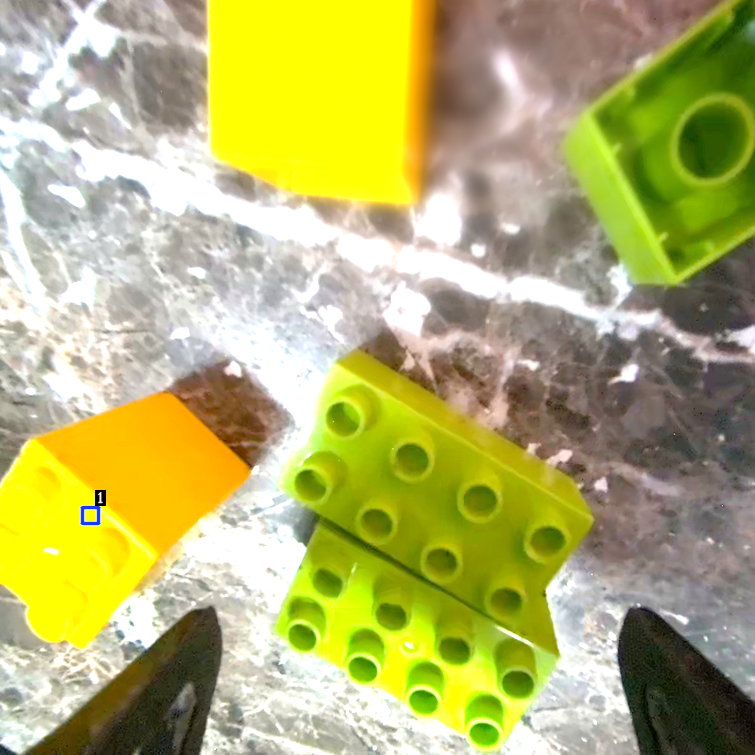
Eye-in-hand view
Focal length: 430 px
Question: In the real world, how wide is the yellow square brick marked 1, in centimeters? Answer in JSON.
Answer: {"answer_cm": 3.2}

